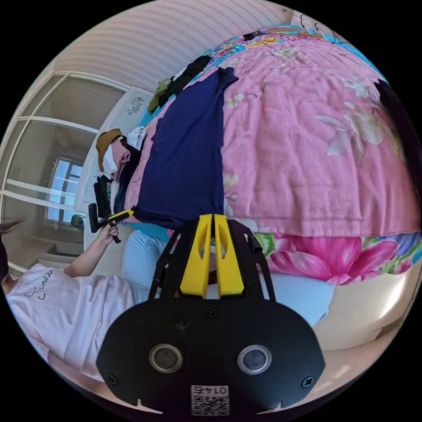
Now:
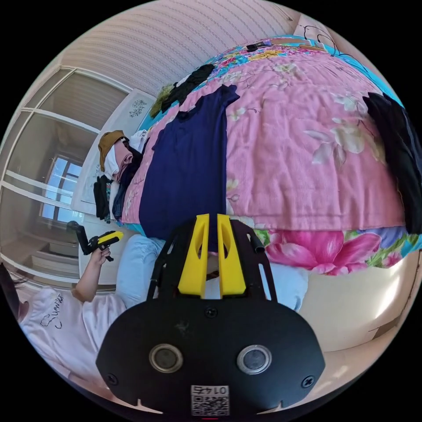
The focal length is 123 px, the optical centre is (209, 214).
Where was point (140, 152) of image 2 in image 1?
[139, 149]
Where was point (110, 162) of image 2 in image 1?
[108, 162]
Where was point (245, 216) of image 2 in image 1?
[246, 218]
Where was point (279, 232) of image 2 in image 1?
[287, 237]
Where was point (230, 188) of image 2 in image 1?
[228, 185]
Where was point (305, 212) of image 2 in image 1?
[321, 215]
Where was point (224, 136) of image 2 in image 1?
[221, 125]
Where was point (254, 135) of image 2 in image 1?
[255, 122]
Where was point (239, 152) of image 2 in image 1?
[238, 143]
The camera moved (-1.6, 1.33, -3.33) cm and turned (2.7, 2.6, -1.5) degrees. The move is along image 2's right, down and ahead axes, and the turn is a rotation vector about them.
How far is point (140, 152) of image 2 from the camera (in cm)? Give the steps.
Match in image 1: (139, 149)
Lens distortion: too large to triangulate
Depth by eye ≈ 70.3 cm
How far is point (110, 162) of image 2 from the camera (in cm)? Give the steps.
Match in image 1: (108, 162)
Lens distortion: too large to triangulate
Depth by eye ≈ 58.5 cm
